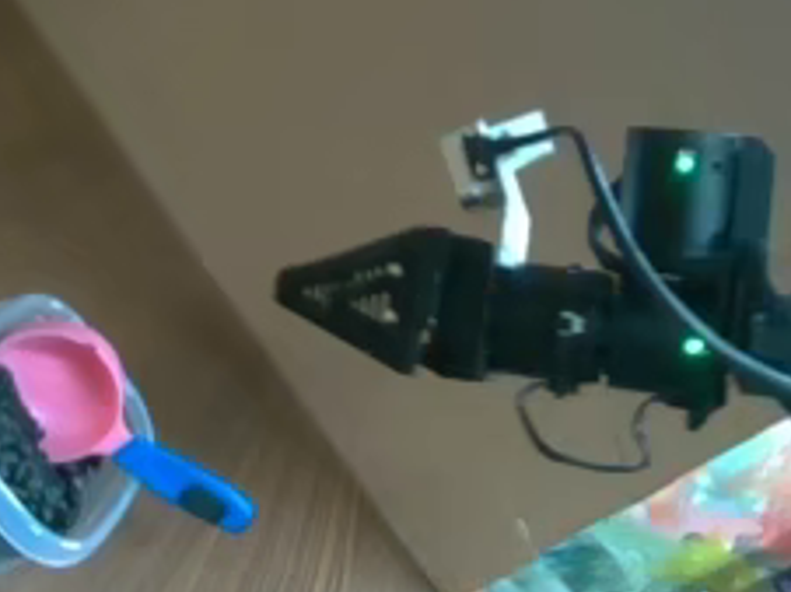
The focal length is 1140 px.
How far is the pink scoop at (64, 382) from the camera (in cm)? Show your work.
Physical size ~ 7.5 cm
Edges: (25, 331), (114, 448)
Size in the image = sqrt((114 - 25)**2 + (448 - 331)**2) = 147 px
Depth = focal length * physical size / size in the image = 1140 * 7.5 / 147 = 58.2 cm
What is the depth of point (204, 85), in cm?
100.6
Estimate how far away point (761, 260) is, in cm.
52.4
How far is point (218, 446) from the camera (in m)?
0.878
